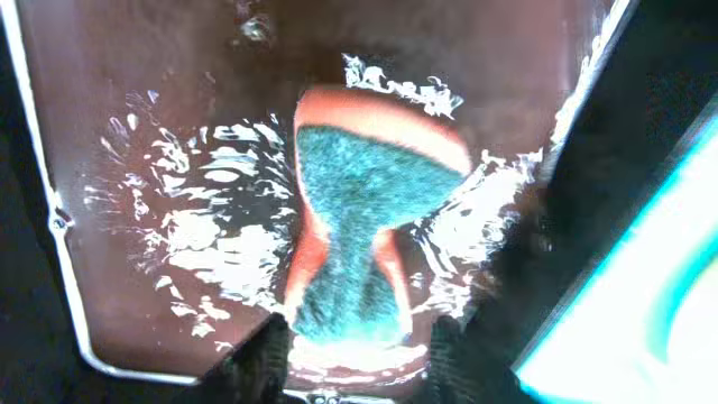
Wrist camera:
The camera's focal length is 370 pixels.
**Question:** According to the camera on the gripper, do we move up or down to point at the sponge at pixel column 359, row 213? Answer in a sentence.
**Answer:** It has to go up to point at the sponge at pixel column 359, row 213.

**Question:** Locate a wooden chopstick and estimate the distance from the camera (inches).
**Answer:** This image doesn't seem to have a wooden chopstick in it.

